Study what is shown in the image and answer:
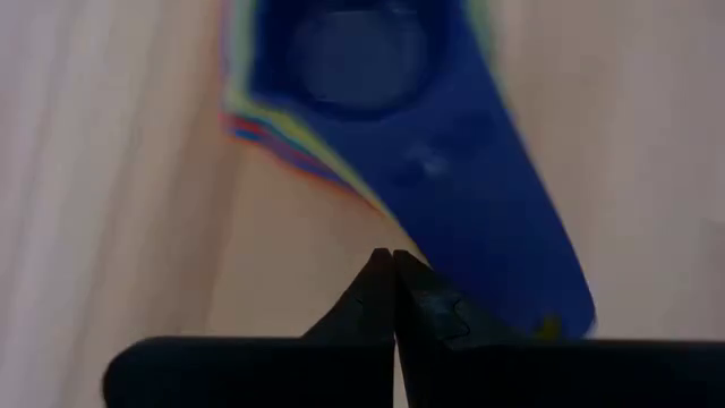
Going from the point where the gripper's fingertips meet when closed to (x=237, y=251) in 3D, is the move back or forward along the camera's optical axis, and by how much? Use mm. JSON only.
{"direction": "forward", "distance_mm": 47}

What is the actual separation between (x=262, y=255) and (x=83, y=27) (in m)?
0.13

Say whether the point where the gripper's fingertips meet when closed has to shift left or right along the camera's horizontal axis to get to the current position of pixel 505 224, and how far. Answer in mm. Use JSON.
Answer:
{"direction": "right", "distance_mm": 29}

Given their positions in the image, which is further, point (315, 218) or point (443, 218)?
point (315, 218)

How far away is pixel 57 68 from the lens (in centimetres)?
16.2

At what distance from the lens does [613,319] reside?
0.505 ft

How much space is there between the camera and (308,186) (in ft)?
0.52

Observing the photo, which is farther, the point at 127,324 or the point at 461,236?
the point at 127,324

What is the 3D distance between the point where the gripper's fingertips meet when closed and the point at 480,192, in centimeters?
3.3

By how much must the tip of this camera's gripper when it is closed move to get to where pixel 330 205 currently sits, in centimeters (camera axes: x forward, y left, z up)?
(4.8, 2.5, 2.0)

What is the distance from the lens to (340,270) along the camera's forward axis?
156 mm

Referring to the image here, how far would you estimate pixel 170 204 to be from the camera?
0.518 feet

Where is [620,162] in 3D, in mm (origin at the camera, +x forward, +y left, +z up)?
(158, -111, 20)

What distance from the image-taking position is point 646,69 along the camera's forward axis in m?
0.16

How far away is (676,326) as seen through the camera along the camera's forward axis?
15.4 cm

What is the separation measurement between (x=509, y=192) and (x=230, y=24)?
0.14 m

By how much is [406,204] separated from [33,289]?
6.62 inches

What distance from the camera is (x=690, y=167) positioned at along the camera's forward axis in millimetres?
158

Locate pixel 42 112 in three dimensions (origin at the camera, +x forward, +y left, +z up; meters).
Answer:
(0.161, 0.143, 0.042)

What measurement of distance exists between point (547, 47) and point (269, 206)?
0.14 m

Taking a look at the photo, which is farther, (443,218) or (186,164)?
(186,164)

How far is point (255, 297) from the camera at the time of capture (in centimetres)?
15.5

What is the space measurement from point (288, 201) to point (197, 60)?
7.5 cm

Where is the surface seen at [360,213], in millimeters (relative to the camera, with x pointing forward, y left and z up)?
(157, 2, -2)

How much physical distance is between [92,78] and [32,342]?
11.7 cm
